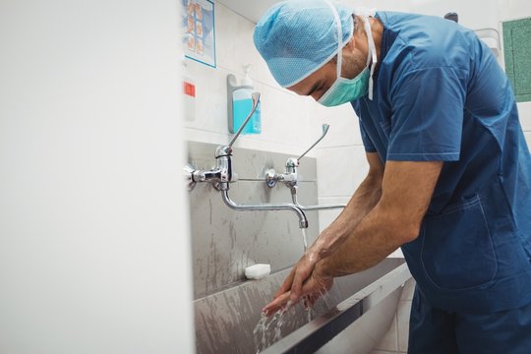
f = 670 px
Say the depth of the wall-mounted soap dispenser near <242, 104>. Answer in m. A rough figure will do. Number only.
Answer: 2.15
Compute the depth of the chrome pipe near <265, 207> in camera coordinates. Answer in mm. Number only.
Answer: 2015
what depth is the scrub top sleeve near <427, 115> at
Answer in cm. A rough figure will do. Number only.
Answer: 143
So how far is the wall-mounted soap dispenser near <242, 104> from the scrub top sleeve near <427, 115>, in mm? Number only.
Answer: 835
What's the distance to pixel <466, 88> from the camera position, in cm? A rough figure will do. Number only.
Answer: 149
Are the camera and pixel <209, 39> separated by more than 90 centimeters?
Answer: Yes.
